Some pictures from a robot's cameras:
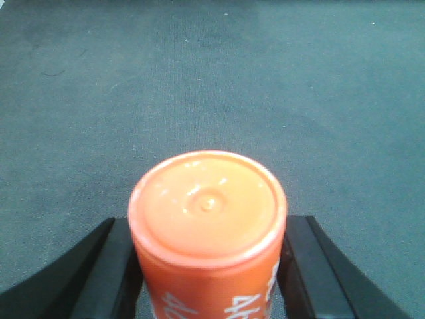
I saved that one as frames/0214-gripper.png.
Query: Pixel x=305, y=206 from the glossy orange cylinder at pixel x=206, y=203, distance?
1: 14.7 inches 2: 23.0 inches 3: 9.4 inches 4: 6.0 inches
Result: 1: 14.7 inches
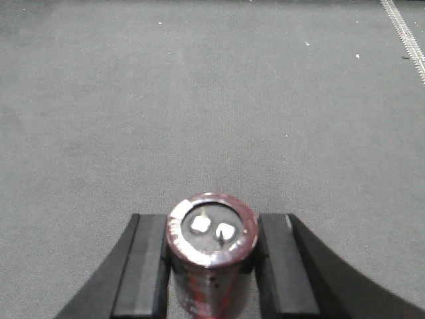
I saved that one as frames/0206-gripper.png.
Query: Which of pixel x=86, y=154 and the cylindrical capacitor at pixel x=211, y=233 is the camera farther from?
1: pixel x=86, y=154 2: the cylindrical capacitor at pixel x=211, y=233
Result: 1: pixel x=86, y=154
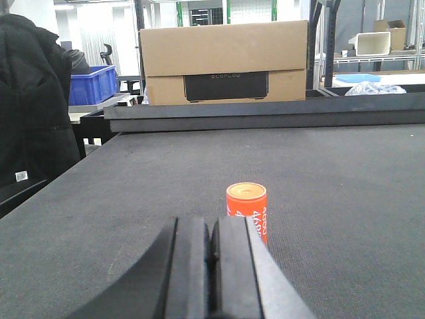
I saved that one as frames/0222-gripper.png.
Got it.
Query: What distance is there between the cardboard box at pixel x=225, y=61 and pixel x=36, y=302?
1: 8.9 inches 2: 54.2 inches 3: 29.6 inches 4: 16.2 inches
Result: 3: 29.6 inches
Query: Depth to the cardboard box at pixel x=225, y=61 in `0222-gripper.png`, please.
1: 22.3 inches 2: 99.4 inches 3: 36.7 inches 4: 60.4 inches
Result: 3: 36.7 inches
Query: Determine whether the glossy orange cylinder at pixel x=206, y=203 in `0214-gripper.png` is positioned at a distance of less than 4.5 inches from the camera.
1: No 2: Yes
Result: 2: Yes
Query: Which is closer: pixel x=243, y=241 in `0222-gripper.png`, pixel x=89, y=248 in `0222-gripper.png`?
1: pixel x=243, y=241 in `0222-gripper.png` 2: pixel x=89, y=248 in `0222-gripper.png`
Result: 1: pixel x=243, y=241 in `0222-gripper.png`
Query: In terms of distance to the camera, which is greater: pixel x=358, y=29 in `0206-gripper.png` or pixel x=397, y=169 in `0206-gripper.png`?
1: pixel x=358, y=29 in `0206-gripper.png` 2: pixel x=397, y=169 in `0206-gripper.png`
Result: 1: pixel x=358, y=29 in `0206-gripper.png`
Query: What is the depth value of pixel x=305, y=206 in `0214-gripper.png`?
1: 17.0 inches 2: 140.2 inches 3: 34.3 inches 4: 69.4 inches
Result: 1: 17.0 inches
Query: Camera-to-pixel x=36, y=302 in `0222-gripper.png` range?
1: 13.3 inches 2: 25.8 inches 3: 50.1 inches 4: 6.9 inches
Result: 1: 13.3 inches
